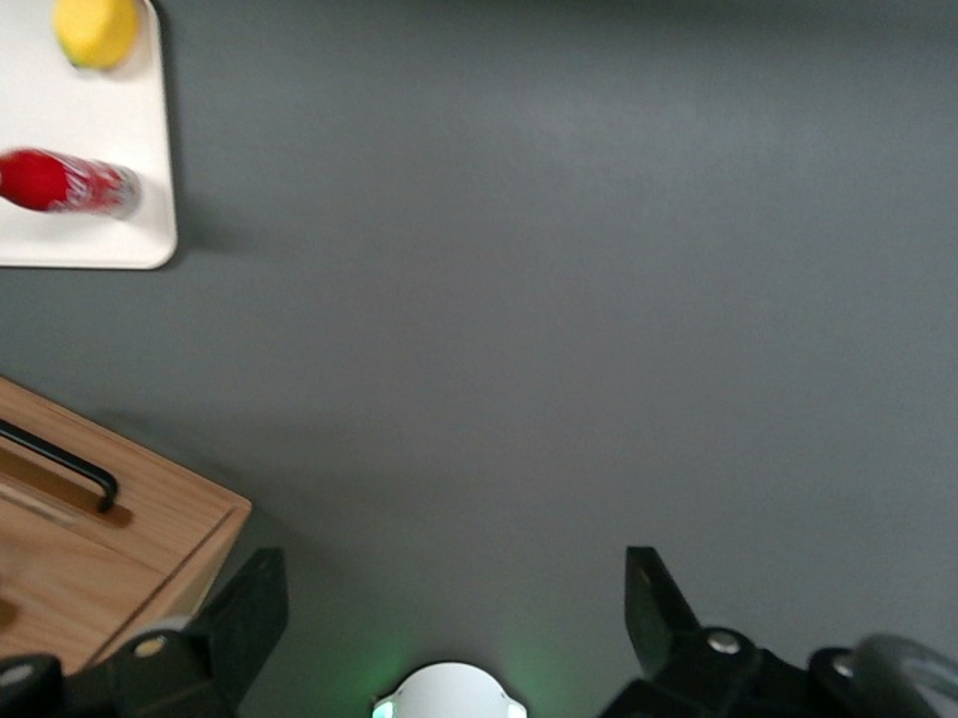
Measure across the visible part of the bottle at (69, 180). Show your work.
Physical size: about 4.7 cm
Edge pixels: (63, 212), (74, 157)
Apparent size = sqrt((74 - 63)^2 + (212 - 157)^2) = 56 px
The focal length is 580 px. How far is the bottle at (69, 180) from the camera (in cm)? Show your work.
Depth = focal length * physical size / apparent size = 580 * 4.7 / 56 = 48.7 cm
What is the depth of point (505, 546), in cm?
66.2
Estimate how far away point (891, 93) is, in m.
0.582
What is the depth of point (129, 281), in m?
0.583
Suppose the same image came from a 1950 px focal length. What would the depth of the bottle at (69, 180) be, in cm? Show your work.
Depth = focal length * physical size / apparent size = 1950 * 4.7 / 56 = 163.7 cm
